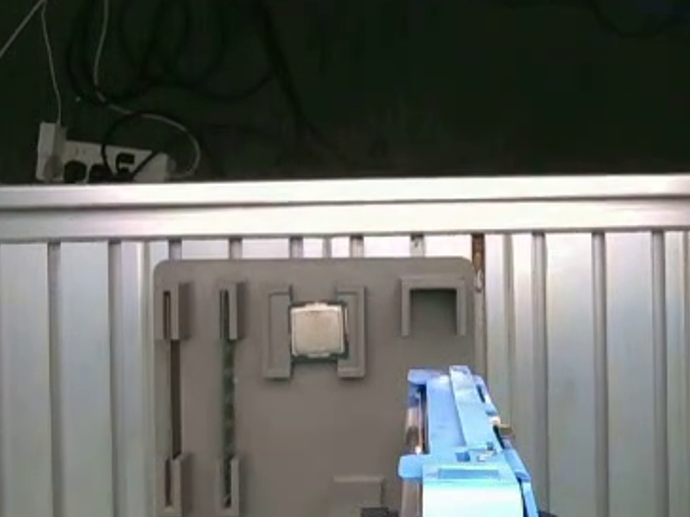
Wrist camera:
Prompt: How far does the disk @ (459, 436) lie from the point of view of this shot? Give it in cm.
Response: Roughly 17.0cm.

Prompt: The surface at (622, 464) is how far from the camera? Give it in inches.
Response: Roughly 18.9in.

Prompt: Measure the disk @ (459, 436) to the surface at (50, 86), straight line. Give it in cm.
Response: Roughly 137.7cm.

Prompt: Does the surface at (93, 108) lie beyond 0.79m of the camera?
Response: Yes.

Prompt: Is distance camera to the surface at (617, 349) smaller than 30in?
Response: Yes.

